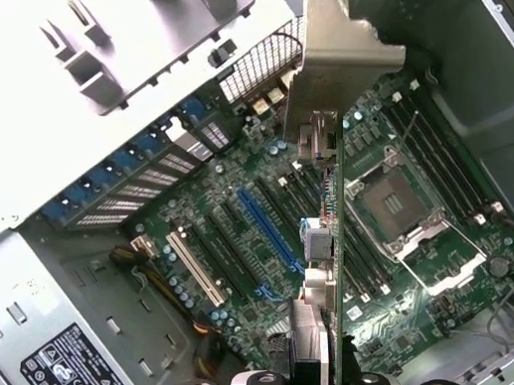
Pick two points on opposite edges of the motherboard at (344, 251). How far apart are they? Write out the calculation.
Real span ≈ 29.0 cm
Edge pixels: (247, 120), (419, 352)
Apparent span = √((419 − 247)² + (352 − 120)²) = 289 px
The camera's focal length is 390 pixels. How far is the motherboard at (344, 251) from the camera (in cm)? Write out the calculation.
Distance from the camera = focal length × real span / apparent span = 390 × 29.0 / 289 = 39.1 cm
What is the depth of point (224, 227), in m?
0.393
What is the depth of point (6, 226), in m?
0.246
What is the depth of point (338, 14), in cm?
9.4
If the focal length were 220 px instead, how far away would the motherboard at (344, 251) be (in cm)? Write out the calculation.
Distance from the camera = focal length × real span / apparent span = 220 × 29.0 / 289 = 22.1 cm
